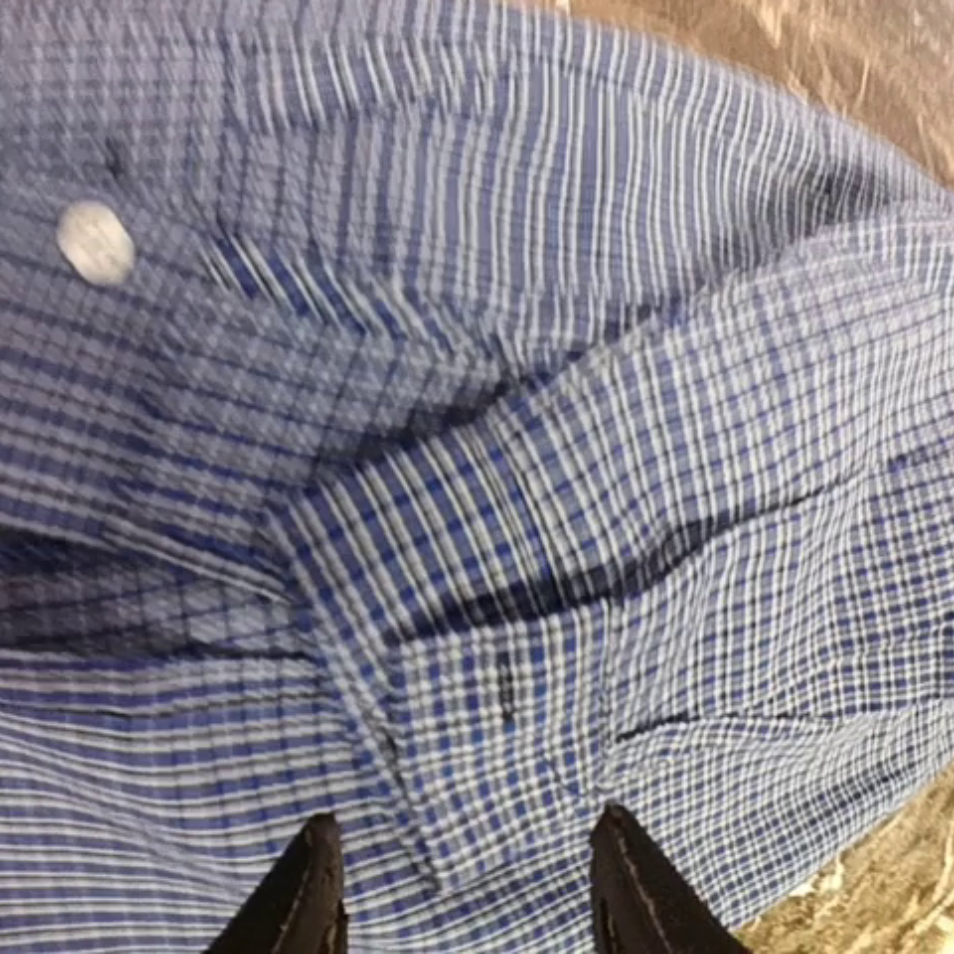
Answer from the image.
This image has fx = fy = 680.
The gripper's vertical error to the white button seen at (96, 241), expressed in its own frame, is 8.2 centimetres up.
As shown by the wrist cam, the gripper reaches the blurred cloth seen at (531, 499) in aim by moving up.
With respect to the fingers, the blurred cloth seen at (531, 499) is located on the right.
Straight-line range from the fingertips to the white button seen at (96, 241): 13.4 centimetres.
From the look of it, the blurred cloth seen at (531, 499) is 15.1 centimetres from the camera.
